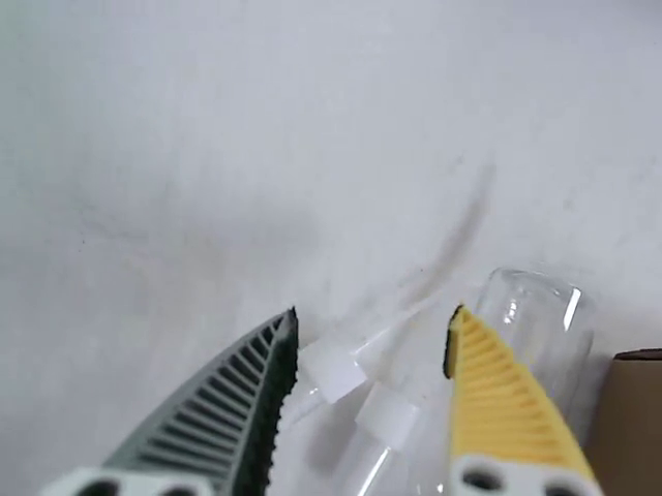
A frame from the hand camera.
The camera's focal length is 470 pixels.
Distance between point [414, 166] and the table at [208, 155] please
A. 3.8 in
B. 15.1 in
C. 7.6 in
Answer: A.
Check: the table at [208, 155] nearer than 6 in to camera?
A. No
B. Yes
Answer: A.
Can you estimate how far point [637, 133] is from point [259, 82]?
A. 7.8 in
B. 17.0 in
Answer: A.
